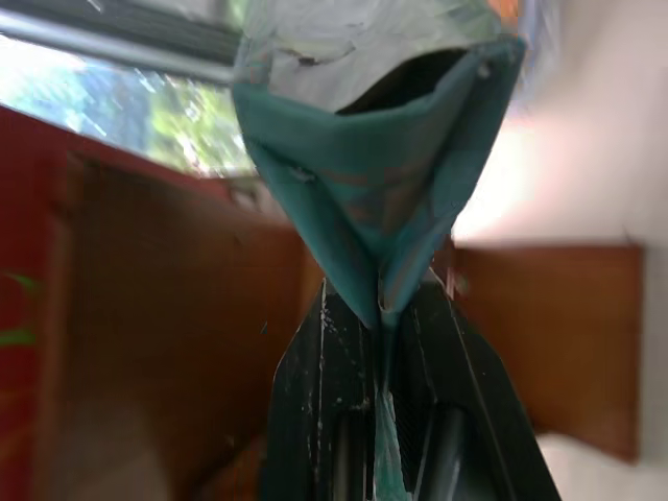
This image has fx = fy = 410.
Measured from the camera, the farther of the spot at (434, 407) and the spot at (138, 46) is the spot at (138, 46).
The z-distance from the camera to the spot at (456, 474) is 6.2 centimetres.
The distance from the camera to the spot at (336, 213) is 6.6 centimetres.
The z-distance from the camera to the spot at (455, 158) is 6.4 centimetres.
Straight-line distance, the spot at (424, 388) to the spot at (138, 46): 99.6 centimetres.
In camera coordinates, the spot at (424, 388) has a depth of 6.2 centimetres.
